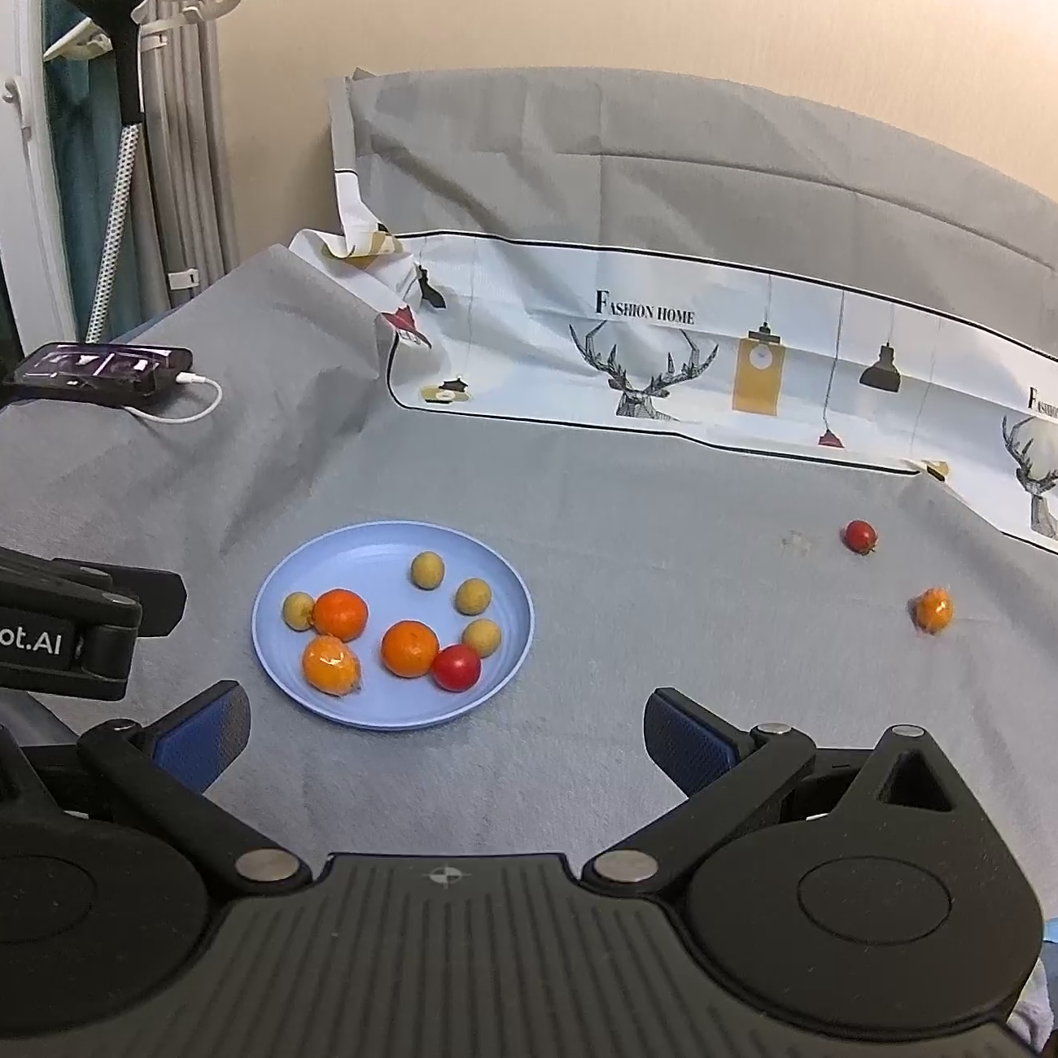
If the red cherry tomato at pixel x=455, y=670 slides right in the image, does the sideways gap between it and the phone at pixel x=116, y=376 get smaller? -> no
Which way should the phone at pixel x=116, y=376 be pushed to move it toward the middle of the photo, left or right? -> right
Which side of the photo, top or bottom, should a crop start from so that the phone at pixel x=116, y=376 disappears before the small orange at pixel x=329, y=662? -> top
